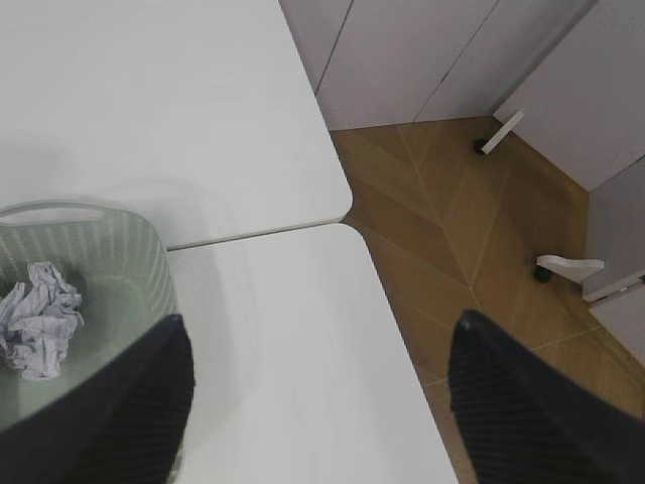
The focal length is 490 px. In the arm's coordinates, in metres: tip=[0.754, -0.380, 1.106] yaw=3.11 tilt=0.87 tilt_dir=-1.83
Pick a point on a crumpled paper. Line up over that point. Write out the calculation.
Crumpled paper: at (39, 318)
Where the gripper would land: (209, 408)
Gap right in the image ≈ -0.127 m
Gap up in the image ≈ 0.058 m
Image right, in the arm's axes = (cos(yaw), sin(yaw)) = (cos(3.11), sin(3.11)) = (-1.000, 0.032)
Image up, in the arm's axes = (-sin(yaw), cos(yaw)) = (-0.032, -1.000)
Move = gap right * image right + gap up * image up = -0.127 * (-1.000, 0.032) + 0.058 * (-0.032, -1.000) = (0.125, -0.062) m
New position = tip + move = (0.754, -0.380) + (0.125, -0.062) = (0.879, -0.442) m
Distance to move = sqrt(0.125^2 + (-0.062)^2) = 0.140 m
Already lined up (within 0.02 m)? 0.140 >= 0.02, so no
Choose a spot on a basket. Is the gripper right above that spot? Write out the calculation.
Basket: at (60, 213)
Where the gripper would land: (209, 408)
Gap right in the image ≈ -0.122 m
Gap up in the image ≈ 0.129 m
Image right, in the arm's axes = (cos(yaw), sin(yaw)) = (cos(3.11), sin(3.11)) = (-1.000, 0.032)
Image up, in the arm's axes = (-sin(yaw), cos(yaw)) = (-0.032, -1.000)
Move = gap right * image right + gap up * image up = -0.122 * (-1.000, 0.032) + 0.129 * (-0.032, -1.000) = (0.118, -0.133) m
New position = tip + move = (0.754, -0.380) + (0.118, -0.133) = (0.872, -0.513) m
Distance to move = sqrt(0.118^2 + (-0.133)^2) = 0.178 m
Lined up (within 0.02 m)? 0.178 >= 0.02, so no
